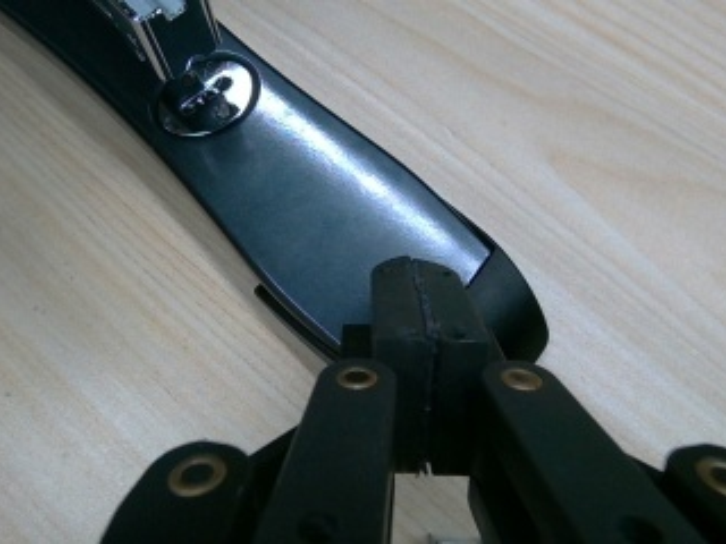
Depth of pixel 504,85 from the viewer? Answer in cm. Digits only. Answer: 15.3
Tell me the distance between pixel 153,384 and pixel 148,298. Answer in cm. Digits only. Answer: 2.2
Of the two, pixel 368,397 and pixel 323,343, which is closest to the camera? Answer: pixel 368,397
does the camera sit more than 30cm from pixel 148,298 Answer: Nope
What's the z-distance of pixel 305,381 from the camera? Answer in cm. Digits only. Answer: 12.3
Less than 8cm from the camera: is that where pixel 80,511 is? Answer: Nope
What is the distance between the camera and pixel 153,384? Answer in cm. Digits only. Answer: 12.2
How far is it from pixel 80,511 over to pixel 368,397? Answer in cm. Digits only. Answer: 8.8
